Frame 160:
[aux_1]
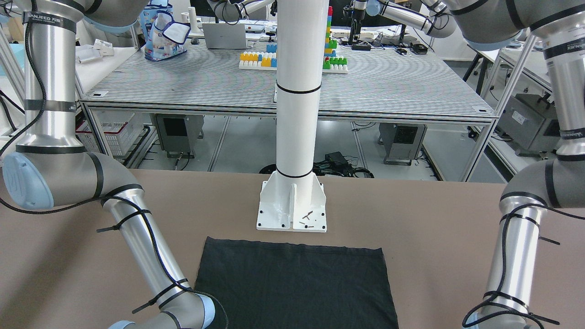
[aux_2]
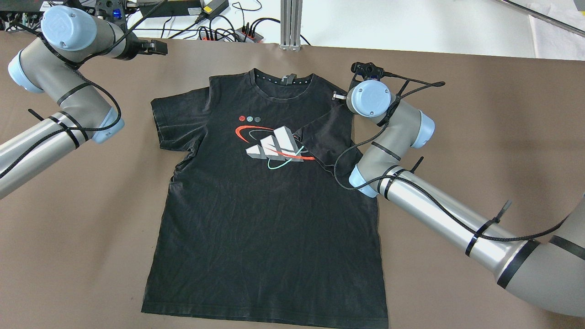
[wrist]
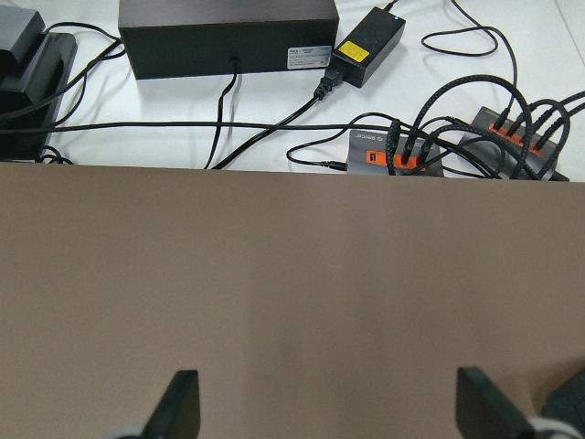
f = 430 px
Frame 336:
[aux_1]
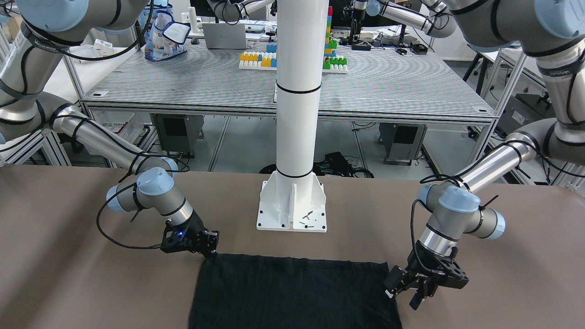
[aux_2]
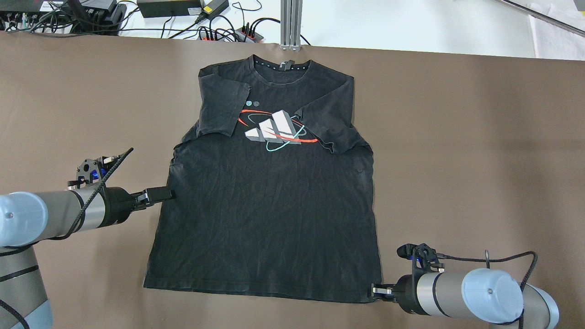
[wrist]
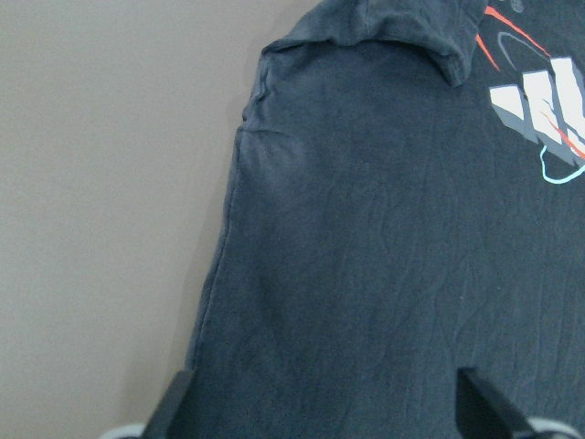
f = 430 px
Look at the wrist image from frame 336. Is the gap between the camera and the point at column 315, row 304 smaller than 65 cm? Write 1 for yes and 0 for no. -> 1
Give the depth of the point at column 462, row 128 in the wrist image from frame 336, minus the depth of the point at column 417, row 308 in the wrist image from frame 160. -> 16.1 cm
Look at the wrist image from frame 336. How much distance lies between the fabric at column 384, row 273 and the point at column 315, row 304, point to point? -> roughly 7.3 cm
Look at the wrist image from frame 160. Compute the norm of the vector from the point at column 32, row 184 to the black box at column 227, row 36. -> roughly 24.2 cm
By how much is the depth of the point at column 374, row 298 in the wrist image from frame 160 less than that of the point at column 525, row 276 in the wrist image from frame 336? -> 14.4 cm
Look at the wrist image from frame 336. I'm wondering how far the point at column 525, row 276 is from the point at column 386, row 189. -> roughly 18.4 cm
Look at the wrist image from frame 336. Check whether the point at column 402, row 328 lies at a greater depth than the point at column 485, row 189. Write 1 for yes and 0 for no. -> 0
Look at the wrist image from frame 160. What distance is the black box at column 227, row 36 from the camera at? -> roughly 44.5 cm
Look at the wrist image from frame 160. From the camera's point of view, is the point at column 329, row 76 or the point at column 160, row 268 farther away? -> the point at column 329, row 76
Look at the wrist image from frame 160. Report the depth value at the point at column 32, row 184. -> roughly 33.3 cm
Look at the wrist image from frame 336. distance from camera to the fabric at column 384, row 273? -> roughly 37.8 cm
